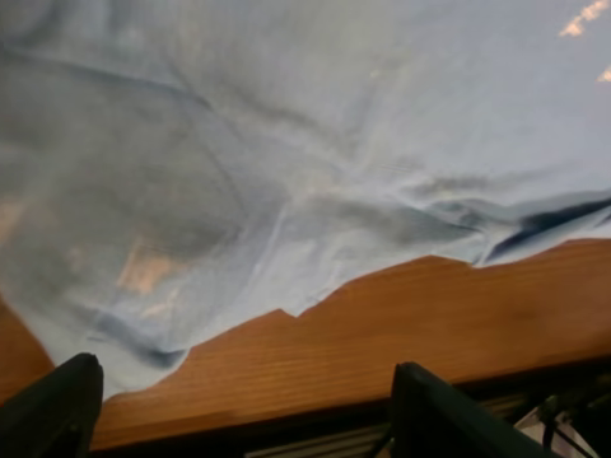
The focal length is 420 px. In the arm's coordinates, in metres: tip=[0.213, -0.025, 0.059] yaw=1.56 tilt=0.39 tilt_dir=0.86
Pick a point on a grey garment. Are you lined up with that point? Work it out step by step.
Grey garment: at (220, 153)
Spot straight below the gripper: (187, 198)
Offset right in the image: about 0.013 m
Offset up in the image: about 0.016 m
Image right, in the arm's axes = (cos(yaw), sin(yaw)) = (cos(1.56), sin(1.56)) = (0.011, 1.000)
Image up, in the arm's axes = (-sin(yaw), cos(yaw)) = (-1.000, 0.011)
Move = offset right * image right + offset up * image up = 0.013 * (0.011, 1.000) + 0.016 * (-1.000, 0.011) = (-0.016, 0.013) m
New position = tip + move = (0.213, -0.025) + (-0.016, 0.013) = (0.197, -0.012) m
Length of the move = sqrt((-0.016)^2 + 0.013^2) = 0.021 m
Lined up (within 0.02 m)? 0.021 >= 0.02, so no
